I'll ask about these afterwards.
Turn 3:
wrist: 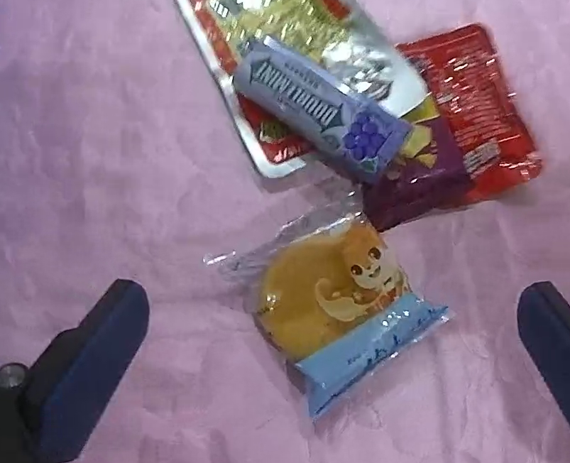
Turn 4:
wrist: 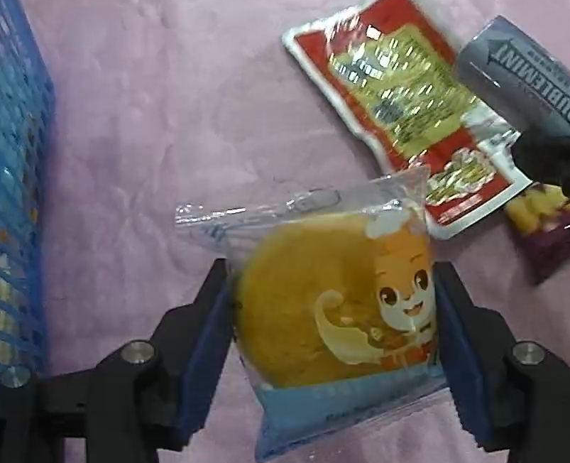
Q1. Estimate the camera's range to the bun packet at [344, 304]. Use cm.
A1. Around 10.8 cm.

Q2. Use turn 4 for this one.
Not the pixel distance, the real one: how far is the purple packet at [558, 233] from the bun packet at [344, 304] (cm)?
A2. Around 13.6 cm.

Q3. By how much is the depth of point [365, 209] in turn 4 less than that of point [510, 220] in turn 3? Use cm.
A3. 7.0 cm.

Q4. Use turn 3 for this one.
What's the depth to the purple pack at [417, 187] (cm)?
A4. Around 18.6 cm.

